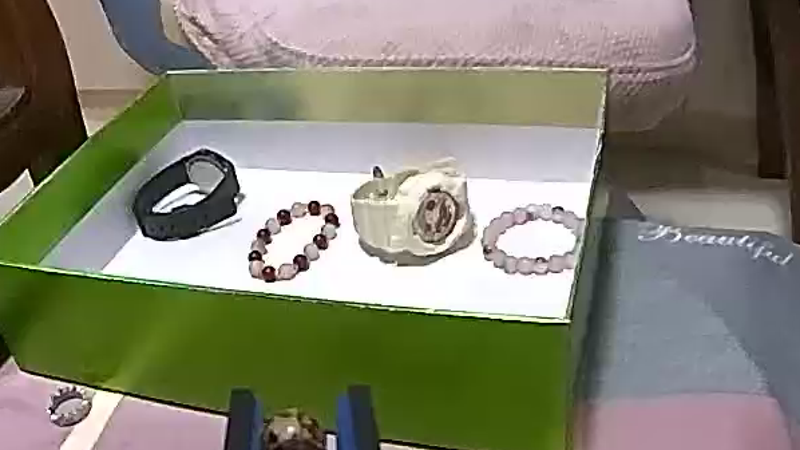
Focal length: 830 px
Q1. Which way should the camera pan to push the black watch at (209, 173) out of the frame as quickly as possible: right or left?
A1. right

Q2. Would a block dropped immediately to the image-left of the black watch at (209, 173) crowd the space between the black watch at (209, 173) and the cream watch at (410, 214)?
A2. no

